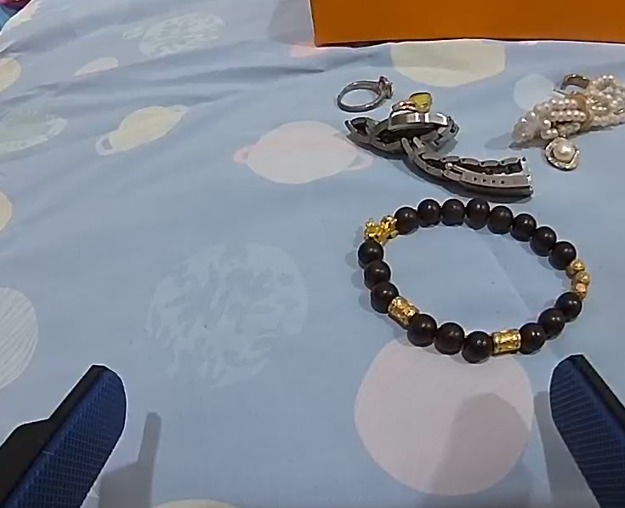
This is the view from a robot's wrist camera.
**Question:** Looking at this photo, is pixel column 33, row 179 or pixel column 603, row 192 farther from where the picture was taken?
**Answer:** pixel column 33, row 179

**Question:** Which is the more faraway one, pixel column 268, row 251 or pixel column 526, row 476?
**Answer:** pixel column 268, row 251

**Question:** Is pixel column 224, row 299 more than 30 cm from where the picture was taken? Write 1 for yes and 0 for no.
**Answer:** 0

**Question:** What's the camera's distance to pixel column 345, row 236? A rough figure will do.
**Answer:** 17 cm

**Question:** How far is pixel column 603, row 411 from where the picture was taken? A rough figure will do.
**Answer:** 9 cm

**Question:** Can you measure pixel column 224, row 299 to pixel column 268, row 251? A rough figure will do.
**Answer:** 2 cm

